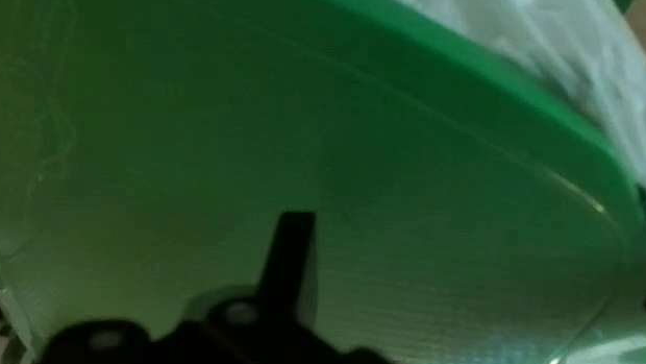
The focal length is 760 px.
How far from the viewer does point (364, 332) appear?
186 mm

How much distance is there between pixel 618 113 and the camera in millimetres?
148

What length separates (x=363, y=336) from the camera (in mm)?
187

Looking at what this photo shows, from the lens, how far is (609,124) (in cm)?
14.8

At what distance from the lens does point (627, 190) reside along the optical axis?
146 mm

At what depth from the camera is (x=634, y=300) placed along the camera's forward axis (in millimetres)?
158

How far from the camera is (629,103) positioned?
0.489ft
